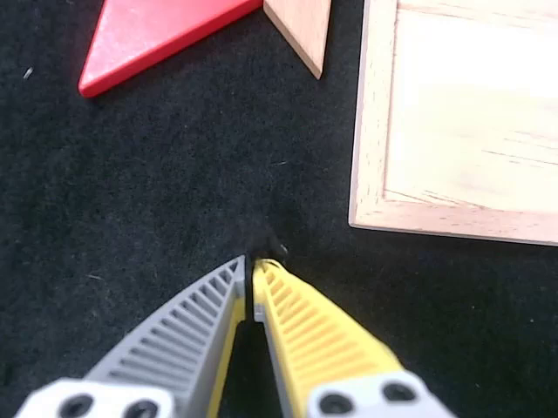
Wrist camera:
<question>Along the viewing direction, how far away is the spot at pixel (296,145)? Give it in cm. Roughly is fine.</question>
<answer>about 14 cm</answer>
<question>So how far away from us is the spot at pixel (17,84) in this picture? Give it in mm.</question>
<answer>about 137 mm</answer>
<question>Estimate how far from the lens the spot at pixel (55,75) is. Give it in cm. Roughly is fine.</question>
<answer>about 14 cm</answer>
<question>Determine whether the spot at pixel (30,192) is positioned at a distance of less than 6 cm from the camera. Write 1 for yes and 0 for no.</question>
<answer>0</answer>
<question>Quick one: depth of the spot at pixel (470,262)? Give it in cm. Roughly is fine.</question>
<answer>about 14 cm</answer>
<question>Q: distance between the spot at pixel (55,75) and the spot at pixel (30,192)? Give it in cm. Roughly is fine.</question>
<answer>about 4 cm</answer>
